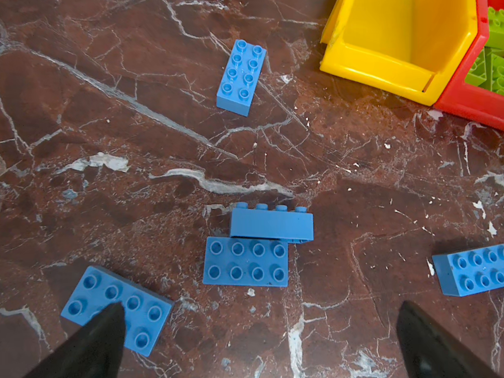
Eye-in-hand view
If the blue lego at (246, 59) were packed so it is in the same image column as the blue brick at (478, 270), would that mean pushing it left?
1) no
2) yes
1)
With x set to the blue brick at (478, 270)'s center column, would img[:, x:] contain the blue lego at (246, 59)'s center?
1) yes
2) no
2)
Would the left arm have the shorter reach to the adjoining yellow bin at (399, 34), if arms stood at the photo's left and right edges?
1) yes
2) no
2)
